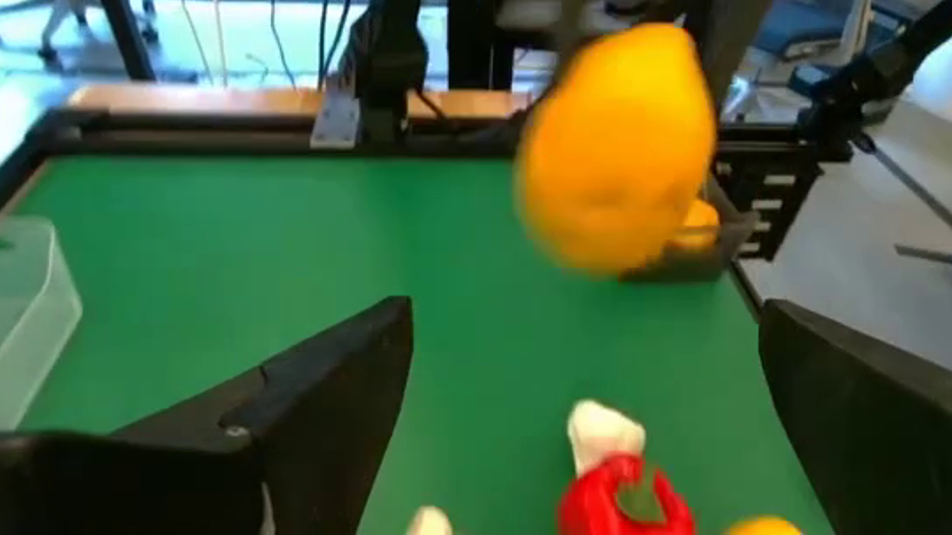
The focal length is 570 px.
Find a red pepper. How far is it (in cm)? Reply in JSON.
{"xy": [622, 500], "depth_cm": 32.7}
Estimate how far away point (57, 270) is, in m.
0.430
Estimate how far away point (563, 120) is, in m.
0.161
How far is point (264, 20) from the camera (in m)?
2.887
